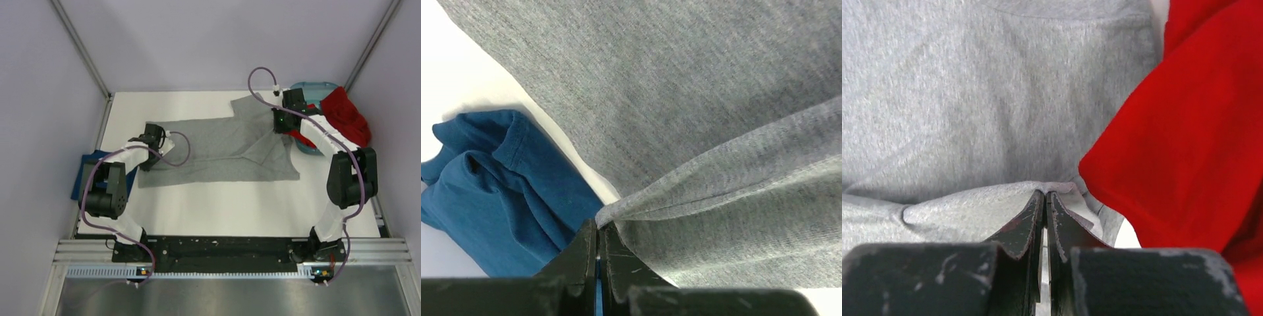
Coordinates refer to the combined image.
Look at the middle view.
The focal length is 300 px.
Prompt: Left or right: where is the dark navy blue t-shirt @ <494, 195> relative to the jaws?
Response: left

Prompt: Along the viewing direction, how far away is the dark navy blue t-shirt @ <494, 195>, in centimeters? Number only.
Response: 18

